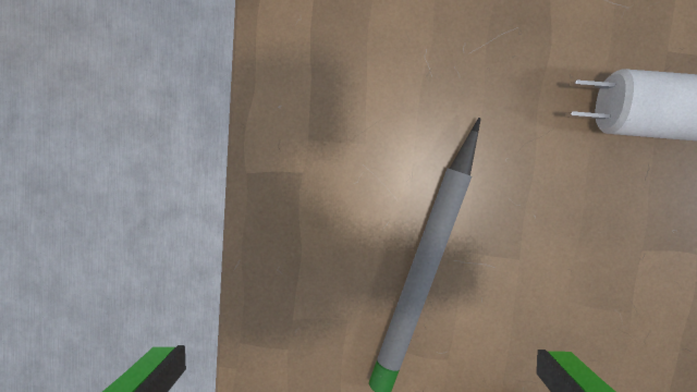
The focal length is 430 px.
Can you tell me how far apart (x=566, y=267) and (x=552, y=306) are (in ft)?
0.065

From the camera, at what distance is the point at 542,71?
0.625 ft

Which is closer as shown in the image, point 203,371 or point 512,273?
point 512,273

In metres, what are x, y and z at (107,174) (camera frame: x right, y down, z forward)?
(-0.536, -0.047, 0.950)

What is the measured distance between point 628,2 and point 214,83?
2.796ft

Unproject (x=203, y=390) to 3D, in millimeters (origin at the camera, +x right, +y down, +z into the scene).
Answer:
(-337, 450, 990)

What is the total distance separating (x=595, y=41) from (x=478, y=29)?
0.051 metres

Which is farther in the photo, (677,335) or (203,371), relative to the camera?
(203,371)

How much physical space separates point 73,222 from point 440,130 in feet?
3.350

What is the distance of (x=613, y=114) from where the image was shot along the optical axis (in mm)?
174

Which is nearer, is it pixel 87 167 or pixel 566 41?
pixel 566 41

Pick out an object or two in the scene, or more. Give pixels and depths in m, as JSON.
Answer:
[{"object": "marker", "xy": [425, 266], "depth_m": 0.191}, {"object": "charger", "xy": [645, 103], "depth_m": 0.165}]

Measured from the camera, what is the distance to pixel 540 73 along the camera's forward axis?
0.191 meters

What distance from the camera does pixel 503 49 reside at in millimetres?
190

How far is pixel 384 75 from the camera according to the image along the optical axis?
19.5 cm

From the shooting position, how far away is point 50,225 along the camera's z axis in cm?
97.0

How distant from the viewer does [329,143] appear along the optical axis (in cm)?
19.9

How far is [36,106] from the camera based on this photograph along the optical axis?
944 mm
